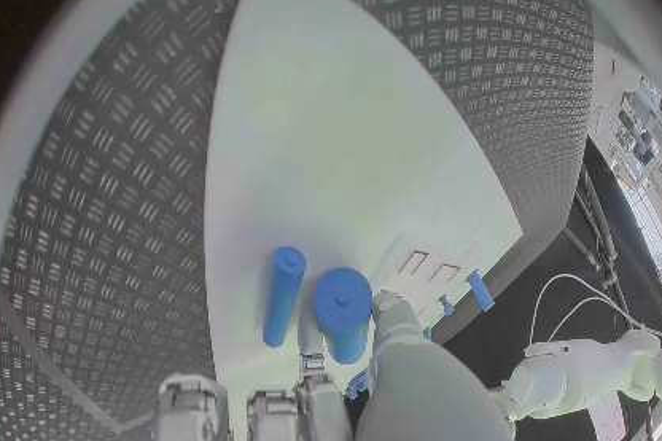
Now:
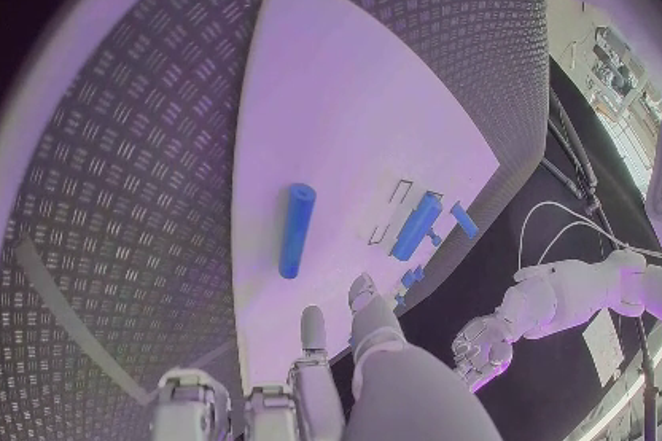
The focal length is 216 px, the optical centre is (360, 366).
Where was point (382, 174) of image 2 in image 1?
[393, 240]
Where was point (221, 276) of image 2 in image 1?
[197, 332]
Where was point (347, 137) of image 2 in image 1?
[351, 196]
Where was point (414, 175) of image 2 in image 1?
[430, 244]
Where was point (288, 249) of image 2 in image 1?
[270, 320]
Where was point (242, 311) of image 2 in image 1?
[221, 368]
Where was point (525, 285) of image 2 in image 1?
[536, 363]
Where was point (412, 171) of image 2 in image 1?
[429, 238]
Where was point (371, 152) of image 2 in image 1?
[381, 215]
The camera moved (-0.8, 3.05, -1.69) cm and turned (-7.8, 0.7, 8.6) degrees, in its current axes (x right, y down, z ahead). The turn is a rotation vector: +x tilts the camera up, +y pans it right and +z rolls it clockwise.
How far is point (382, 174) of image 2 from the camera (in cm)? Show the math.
Same point in image 1: (393, 240)
Lens distortion: too large to triangulate
Depth by eye ≈ 13.3 cm
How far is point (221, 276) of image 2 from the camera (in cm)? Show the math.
Same point in image 1: (197, 332)
Lens distortion: too large to triangulate
Depth by eye ≈ 11.3 cm
